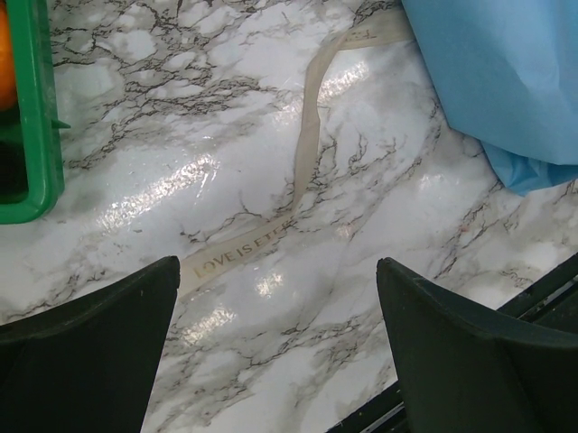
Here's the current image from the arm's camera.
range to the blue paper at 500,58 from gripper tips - 22 centimetres
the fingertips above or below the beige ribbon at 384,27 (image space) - below
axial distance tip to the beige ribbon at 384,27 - 24 centimetres
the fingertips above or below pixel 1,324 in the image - above
